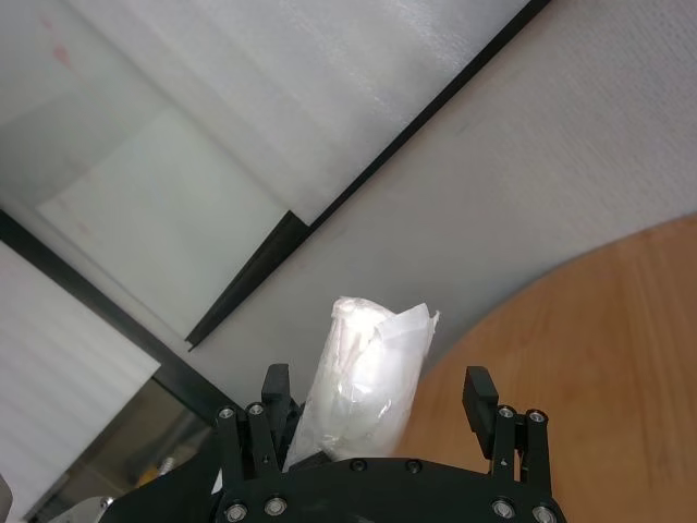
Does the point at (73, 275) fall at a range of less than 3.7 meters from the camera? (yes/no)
Yes.

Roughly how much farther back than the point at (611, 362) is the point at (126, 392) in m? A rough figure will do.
1.7 meters.

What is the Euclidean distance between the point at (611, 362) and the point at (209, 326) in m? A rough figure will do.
1.4 meters.

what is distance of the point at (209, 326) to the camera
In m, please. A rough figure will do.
1.5 meters.

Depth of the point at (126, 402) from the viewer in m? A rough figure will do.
2.1 meters.

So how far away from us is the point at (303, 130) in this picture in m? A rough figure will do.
0.6 meters.

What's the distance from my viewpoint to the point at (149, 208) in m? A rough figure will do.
1.1 meters.

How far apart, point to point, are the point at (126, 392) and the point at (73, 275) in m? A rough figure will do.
0.6 meters.

